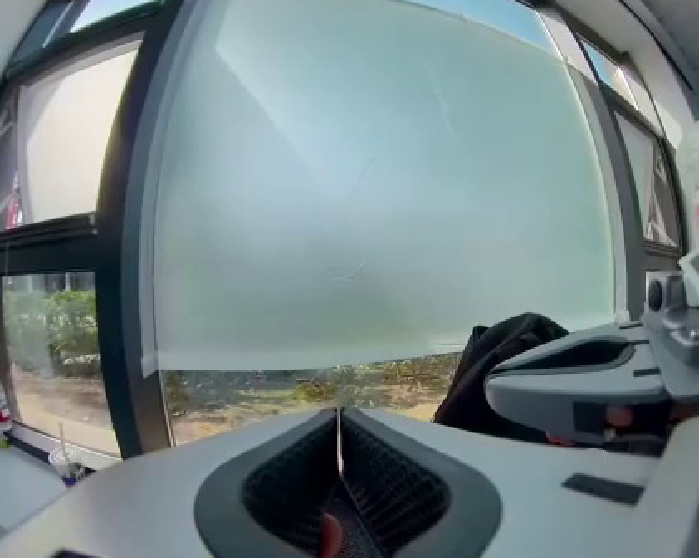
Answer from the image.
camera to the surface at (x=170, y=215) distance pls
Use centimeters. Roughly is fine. 51 cm
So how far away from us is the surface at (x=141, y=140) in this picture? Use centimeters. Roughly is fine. 42 cm
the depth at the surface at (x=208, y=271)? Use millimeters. 524 mm
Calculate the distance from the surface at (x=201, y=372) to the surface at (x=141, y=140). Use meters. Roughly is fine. 0.56 m
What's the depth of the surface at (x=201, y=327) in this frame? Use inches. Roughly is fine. 20 in
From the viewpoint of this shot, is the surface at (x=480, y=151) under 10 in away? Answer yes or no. no
